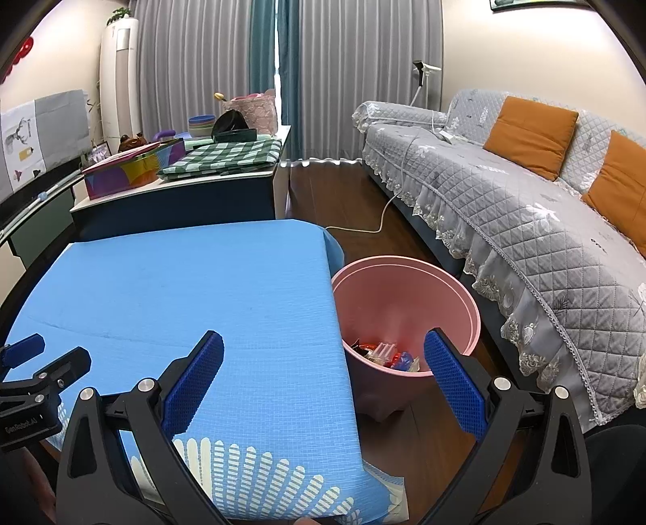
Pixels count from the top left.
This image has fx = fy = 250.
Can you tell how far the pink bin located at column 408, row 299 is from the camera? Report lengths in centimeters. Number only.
47.4
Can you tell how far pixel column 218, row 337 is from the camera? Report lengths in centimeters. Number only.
10.5
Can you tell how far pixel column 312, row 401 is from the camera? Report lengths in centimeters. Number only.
20.8
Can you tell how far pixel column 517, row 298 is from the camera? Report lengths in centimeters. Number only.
42.7
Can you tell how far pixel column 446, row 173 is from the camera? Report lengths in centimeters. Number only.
68.7
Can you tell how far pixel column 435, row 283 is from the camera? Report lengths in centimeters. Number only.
42.8
